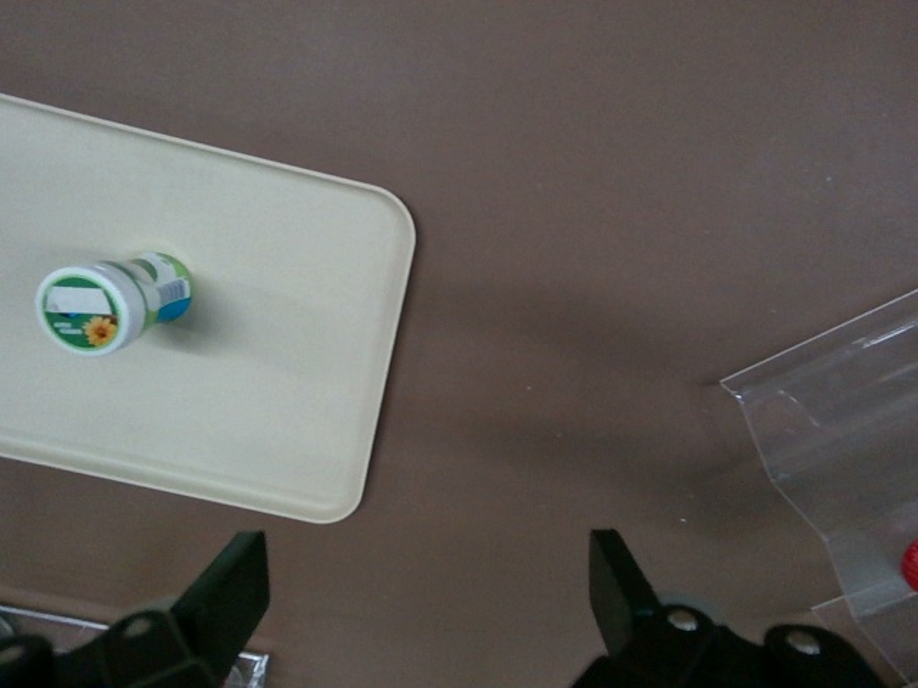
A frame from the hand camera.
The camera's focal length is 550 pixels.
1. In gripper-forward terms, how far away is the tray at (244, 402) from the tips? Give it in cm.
26.9 centimetres
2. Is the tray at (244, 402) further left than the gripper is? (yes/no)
yes
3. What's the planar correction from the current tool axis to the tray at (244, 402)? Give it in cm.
16.2 centimetres to the left / 2.6 centimetres down
